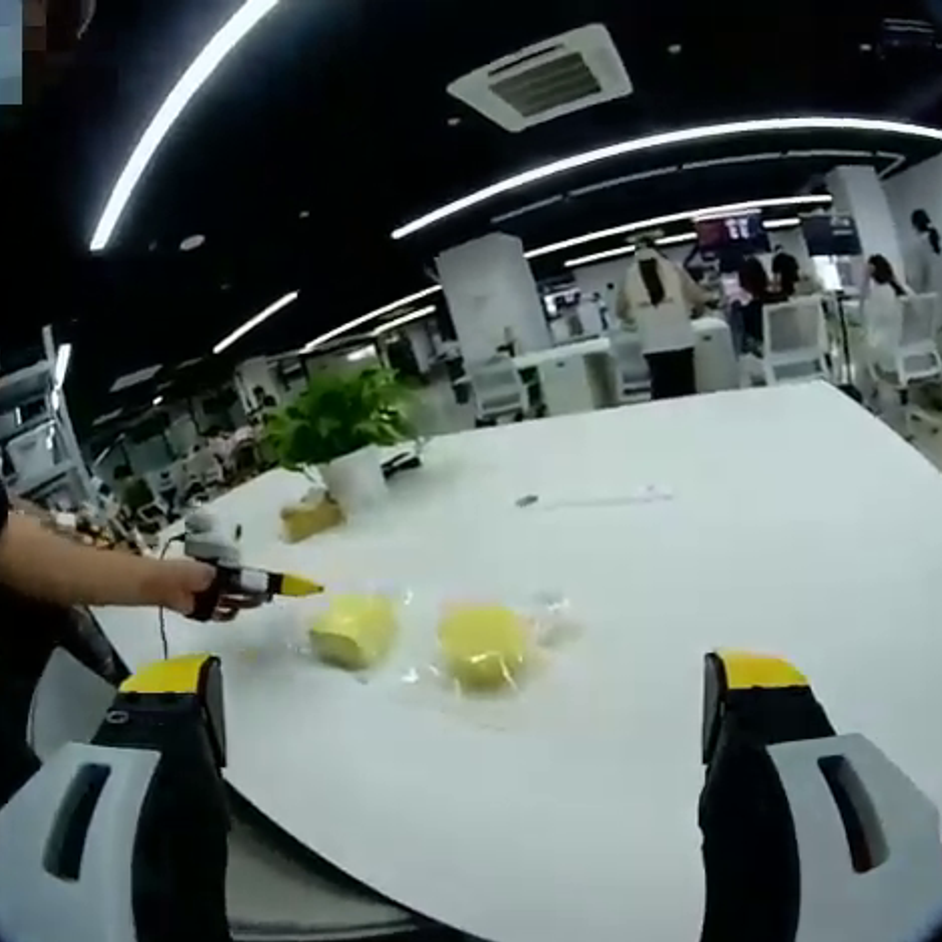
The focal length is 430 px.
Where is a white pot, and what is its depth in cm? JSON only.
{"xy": [352, 477], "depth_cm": 92.9}
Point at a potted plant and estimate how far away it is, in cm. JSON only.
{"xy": [330, 432], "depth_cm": 88.0}
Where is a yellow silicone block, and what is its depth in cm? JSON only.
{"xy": [352, 633], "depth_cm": 41.1}
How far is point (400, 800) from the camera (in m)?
0.242
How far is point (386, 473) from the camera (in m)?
1.142
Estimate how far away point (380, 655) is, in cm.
42.4
